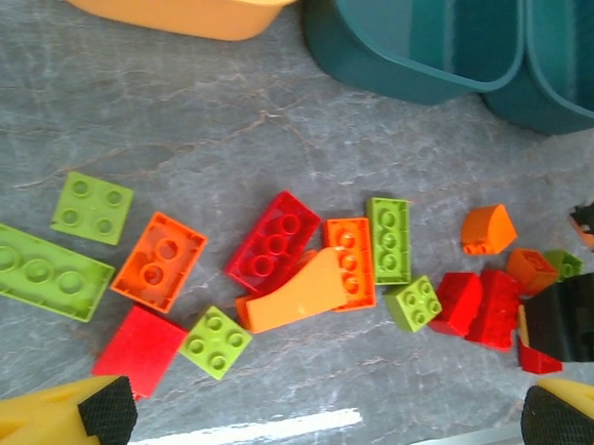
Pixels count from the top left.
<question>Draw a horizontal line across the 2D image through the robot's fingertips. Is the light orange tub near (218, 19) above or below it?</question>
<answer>Above.</answer>
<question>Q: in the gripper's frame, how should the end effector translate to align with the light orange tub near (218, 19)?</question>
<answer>Left: 6.4 centimetres / up: 8.9 centimetres.</answer>
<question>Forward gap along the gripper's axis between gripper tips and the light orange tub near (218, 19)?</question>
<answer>19.3 centimetres.</answer>
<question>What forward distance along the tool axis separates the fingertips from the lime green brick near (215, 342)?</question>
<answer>11.6 centimetres.</answer>
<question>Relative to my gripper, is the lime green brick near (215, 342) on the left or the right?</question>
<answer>Left.</answer>
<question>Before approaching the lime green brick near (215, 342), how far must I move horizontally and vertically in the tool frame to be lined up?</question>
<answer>Left: 6.5 centimetres / down: 8.0 centimetres.</answer>
